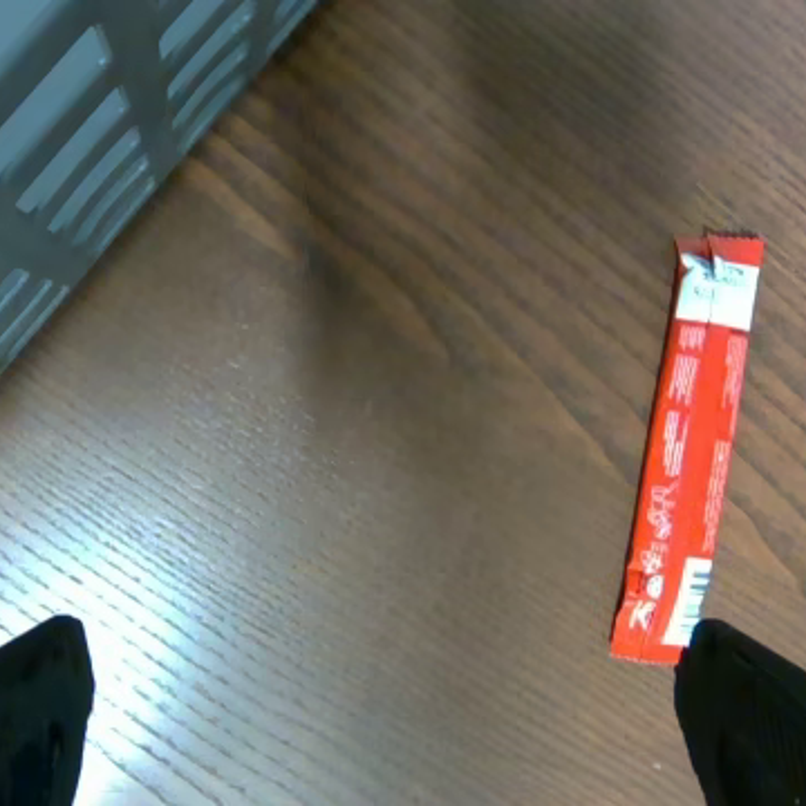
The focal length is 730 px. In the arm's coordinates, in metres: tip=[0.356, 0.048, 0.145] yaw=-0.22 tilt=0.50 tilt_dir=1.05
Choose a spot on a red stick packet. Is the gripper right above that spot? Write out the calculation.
Red stick packet: pixel (719, 258)
Spot straight below the gripper: (302, 509)
Gap right in the picture: about 0.149 m
Gap up in the picture: about 0.091 m
Picture right, in the arm's axes = (cos(yaw), sin(yaw)) = (cos(-0.22), sin(-0.22)) = (0.976, -0.218)
Picture up, in the arm's axes = (-sin(yaw), cos(yaw)) = (0.218, 0.976)
Move = gap right * picture right + gap up * picture up = 0.149 * (0.976, -0.218) + 0.091 * (0.218, 0.976) = (0.165, 0.056) m
Goal = tip + move = (0.356, 0.048) + (0.165, 0.056) = (0.521, 0.104) m
Distance to move = sqrt(0.165^2 + 0.056^2) = 0.174 m
Lined up (within 0.02 m)? 0.174 >= 0.02, so no
